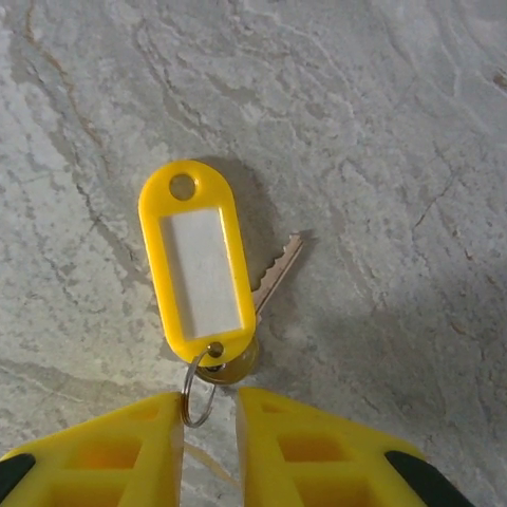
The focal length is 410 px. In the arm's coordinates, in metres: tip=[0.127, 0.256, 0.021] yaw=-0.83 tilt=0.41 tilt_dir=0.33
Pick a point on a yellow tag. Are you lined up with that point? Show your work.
Yellow tag: at (196, 264)
Spot straight below the gripper: (204, 393)
Error right in the picture ≈ -0.001 m
Error up in the picture ≈ 0.032 m
Picture right, in the arm's axes = (cos(yaw), sin(yaw)) = (cos(-0.83), sin(-0.83)) = (0.675, -0.738)
Picture up, in the arm's axes = (-sin(yaw), cos(yaw)) = (0.738, 0.675)
Move = error right × picture right + error up × picture up = -0.001 × (0.675, -0.738) + 0.032 × (0.738, 0.675) = (0.023, 0.022) m
Goal = tip + move = (0.127, 0.256) + (0.023, 0.022) = (0.150, 0.278) m
Length of the move = √(0.023² + 0.022²) = 0.032 m
Lined up (within 0.02 m)? 0.032 ≥ 0.02, so no
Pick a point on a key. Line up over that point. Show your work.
Key: at (281, 266)
Spot straight below the gripper: (204, 393)
Error right in the picture ≈ 0.020 m
Error up in the picture ≈ 0.031 m
Picture right, in the arm's axes = (cos(yaw), sin(yaw)) = (cos(-0.83), sin(-0.83)) = (0.675, -0.738)
Picture up, in the arm's axes = (-sin(yaw), cos(yaw)) = (0.738, 0.675)
Move = error right × picture right + error up × picture up = 0.020 × (0.675, -0.738) + 0.031 × (0.738, 0.675) = (0.036, 0.006) m
Goal = tip + move = (0.127, 0.256) + (0.036, 0.006) = (0.163, 0.262) m
Length of the move = √(0.036² + 0.006²) = 0.036 m
Lined up before the move (within 0.02 m)? 0.036 ≥ 0.02, so no
